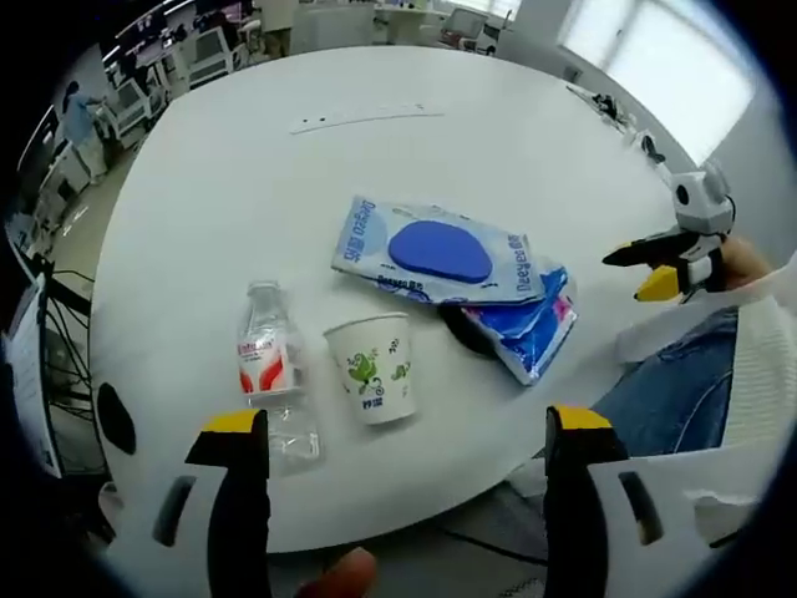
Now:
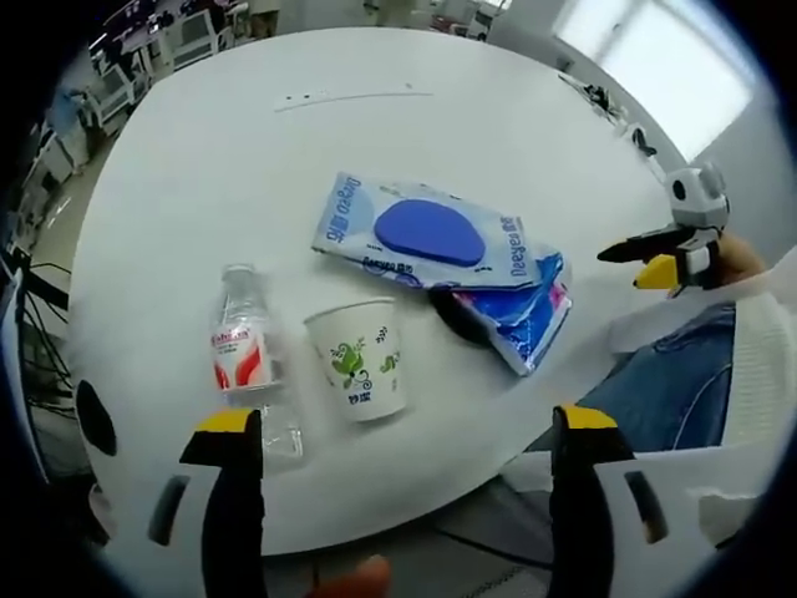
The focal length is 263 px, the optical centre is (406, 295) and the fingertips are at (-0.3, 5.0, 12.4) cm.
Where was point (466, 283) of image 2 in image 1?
[473, 299]
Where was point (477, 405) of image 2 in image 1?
[483, 413]
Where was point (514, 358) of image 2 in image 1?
[519, 368]
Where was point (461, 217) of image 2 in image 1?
[470, 236]
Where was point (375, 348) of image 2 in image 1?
[387, 358]
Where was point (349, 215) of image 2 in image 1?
[364, 237]
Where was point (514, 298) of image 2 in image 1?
[519, 312]
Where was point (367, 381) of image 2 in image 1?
[380, 388]
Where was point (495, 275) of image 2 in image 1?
[500, 291]
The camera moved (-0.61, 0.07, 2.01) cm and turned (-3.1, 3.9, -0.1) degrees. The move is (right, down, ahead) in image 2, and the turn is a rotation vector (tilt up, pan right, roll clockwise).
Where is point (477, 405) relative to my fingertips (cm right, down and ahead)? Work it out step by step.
Match in image 1: (483, 413)
Lens distortion: too large to triangulate
Estimated depth ≈ 23.1 cm
Right of the camera ≈ 6.8 cm
Down from the camera ≈ 10.6 cm
Offset = (right, down, depth) − fingertips = (6.8, 10.6, 23.1) − (-0.3, 5.0, 12.4) = (7.1, 5.6, 10.7) cm
Would the fingertips close on that exact spot? no
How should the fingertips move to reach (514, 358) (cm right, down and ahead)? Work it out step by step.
Match in image 1: (519, 368)
Lens distortion: too large to triangulate
Estimated depth ≈ 21.5 cm
Right of the camera ≈ 9.6 cm
Down from the camera ≈ 5.6 cm
Offset = (right, down, depth) − fingertips = (9.6, 5.6, 21.5) − (-0.3, 5.0, 12.4) = (9.9, 0.6, 9.1) cm
Would the fingertips close on that exact spot? no
